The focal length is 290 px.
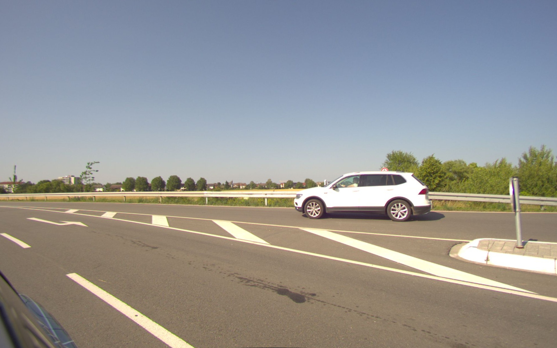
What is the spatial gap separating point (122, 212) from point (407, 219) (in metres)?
12.5

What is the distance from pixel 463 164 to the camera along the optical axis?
79045mm

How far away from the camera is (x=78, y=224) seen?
10223 millimetres

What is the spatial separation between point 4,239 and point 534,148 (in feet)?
132

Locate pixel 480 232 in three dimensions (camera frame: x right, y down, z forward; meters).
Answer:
(5.11, 1.42, 7.17)

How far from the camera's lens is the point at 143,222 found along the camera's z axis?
10.2 meters

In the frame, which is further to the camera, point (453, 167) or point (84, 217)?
point (453, 167)

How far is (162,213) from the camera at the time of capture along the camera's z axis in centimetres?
1318

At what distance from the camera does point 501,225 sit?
806 cm

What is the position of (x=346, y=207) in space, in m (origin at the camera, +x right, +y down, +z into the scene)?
(2.44, 1.13, 9.74)

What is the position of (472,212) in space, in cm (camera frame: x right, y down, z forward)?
(761, 147, 1111)

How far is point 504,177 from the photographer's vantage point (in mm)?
23472

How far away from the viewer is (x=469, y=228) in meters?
7.60

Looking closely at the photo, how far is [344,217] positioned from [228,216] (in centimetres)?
446

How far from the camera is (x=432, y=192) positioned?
351 inches

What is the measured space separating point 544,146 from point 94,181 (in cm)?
4867

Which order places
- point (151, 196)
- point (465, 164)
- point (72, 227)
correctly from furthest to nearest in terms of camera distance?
point (465, 164) → point (151, 196) → point (72, 227)

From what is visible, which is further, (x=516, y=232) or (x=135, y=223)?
(x=135, y=223)

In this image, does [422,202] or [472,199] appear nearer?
[422,202]

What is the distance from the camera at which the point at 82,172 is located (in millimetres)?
32323

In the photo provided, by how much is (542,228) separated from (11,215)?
20.4 metres

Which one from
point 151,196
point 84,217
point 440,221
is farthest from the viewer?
point 151,196

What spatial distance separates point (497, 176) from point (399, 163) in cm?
3792
